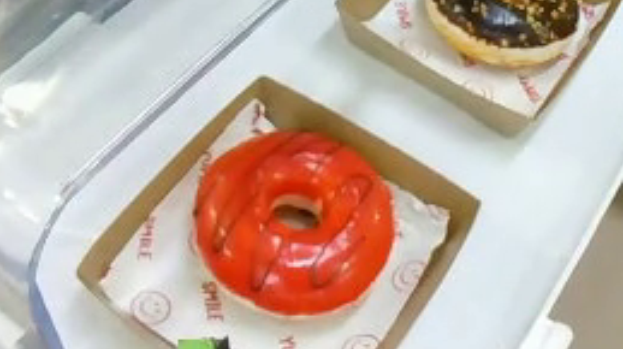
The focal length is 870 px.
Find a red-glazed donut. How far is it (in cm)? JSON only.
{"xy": [294, 273], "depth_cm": 37.3}
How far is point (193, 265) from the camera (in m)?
0.39
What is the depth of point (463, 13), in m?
0.50
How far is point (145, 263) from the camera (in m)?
0.39
